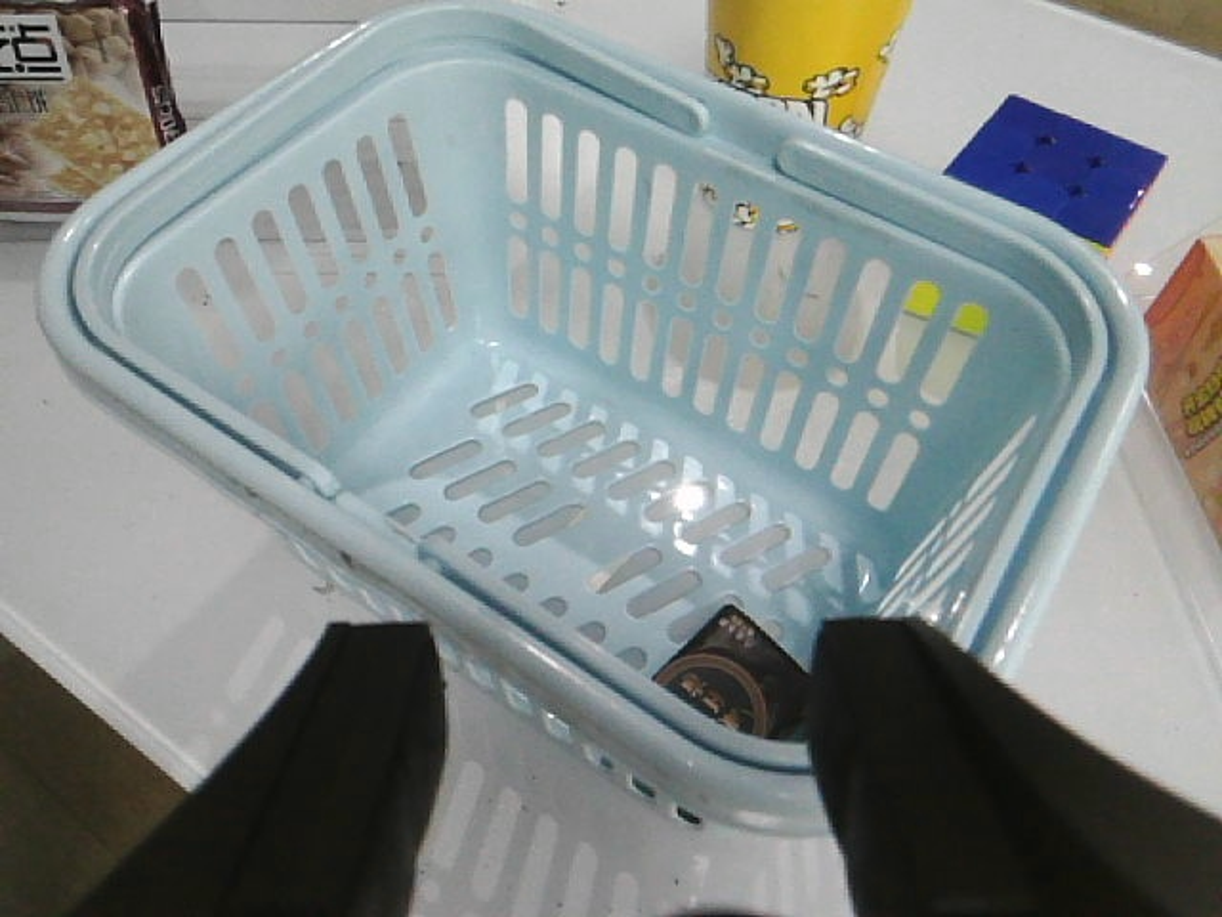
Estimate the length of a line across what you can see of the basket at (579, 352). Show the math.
True span ~ 31.0 cm
Edges: (220, 114), (1027, 628)
Apparent span = sqrt((1027 - 220)**2 + (628 - 114)**2) = 957 px
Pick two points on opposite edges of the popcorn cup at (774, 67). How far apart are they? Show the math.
True span ~ 9.3 cm
Edges: (707, 67), (884, 67)
Apparent span = 884 - 707 = 177 px
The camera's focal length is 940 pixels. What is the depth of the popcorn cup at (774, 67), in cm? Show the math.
Distance from the camera = focal length * true span / apparent span = 940 * 9.3 / 177 = 49.4 cm
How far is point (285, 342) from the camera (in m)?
0.40
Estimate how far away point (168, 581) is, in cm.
44.0
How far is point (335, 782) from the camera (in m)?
0.09
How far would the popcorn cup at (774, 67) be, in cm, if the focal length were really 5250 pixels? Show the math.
Distance from the camera = focal length * true span / apparent span = 5250 * 9.3 / 177 = 275.8 cm
